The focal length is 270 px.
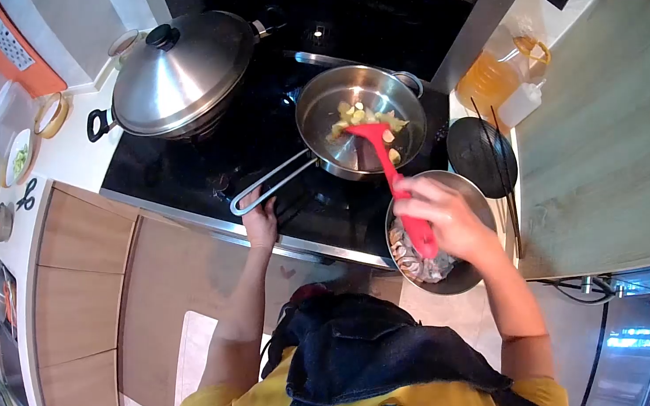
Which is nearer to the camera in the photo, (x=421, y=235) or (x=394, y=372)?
(x=394, y=372)

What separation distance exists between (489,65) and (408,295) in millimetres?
1111

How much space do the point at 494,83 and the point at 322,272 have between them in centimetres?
107.9

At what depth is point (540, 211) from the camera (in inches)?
18.31

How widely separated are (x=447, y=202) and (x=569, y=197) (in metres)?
0.367

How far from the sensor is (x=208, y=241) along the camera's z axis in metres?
1.388

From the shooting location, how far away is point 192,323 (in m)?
1.209

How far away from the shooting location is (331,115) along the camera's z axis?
0.563 m

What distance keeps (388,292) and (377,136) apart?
102.6cm

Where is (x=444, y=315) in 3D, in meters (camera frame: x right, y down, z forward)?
(0.645, 0.604, 1.270)

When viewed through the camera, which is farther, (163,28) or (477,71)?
(477,71)

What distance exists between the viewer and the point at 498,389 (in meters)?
0.182

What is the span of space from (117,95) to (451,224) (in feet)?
2.190

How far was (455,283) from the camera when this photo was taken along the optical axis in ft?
1.616

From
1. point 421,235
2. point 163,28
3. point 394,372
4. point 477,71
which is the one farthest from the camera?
point 477,71

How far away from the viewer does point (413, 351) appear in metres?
0.251

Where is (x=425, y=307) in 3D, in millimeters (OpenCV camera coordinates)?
(522, 538, 1263)

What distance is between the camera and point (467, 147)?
65.9 centimetres

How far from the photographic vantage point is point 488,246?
27.5cm

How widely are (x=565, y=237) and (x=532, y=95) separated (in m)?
0.329

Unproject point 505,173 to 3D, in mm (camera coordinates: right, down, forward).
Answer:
(443, -81, 558)

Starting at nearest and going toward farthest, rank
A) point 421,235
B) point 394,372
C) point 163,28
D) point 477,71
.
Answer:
point 394,372
point 421,235
point 163,28
point 477,71
